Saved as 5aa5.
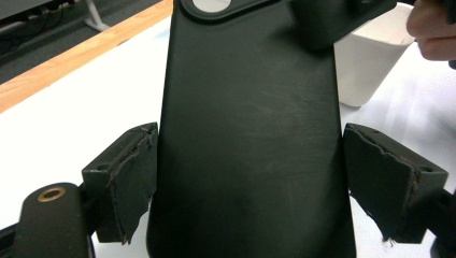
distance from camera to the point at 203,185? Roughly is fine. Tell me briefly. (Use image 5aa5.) Maybe 93 mm.
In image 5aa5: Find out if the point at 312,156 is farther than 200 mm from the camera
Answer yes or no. No.
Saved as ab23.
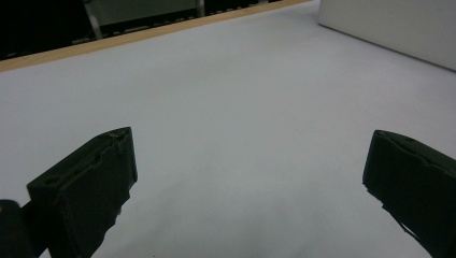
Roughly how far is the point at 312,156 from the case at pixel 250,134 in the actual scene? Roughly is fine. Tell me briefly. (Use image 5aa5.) Estimated: 26 mm.
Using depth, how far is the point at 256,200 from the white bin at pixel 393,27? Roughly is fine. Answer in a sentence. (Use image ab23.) My estimate is 351 mm.
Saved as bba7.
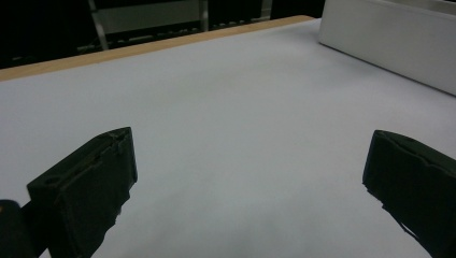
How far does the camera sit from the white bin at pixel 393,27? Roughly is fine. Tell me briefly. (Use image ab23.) About 346 mm from the camera.
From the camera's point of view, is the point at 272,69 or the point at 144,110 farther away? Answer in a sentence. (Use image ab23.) I'd go with the point at 272,69.
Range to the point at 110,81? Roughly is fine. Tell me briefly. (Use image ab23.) Around 293 mm.
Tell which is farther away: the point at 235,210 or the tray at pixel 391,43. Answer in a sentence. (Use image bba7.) The farther one is the tray at pixel 391,43.
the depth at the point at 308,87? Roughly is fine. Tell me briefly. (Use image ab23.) Around 286 mm.
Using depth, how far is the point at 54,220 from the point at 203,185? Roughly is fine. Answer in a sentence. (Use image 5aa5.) It's about 50 mm.
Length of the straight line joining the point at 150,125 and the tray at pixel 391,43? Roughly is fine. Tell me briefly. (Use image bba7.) Approximately 378 mm.
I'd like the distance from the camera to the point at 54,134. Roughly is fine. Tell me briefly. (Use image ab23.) 222 mm from the camera.
